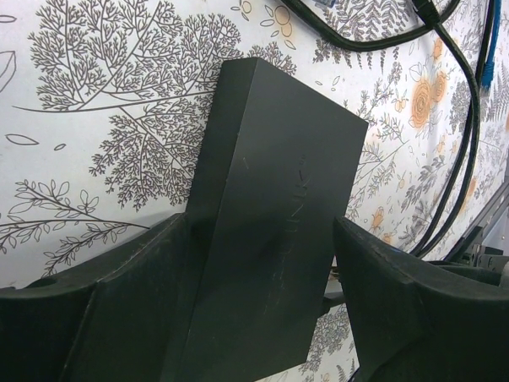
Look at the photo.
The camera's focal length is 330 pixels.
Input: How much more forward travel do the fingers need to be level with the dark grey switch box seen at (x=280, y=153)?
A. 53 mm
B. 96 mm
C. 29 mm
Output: C
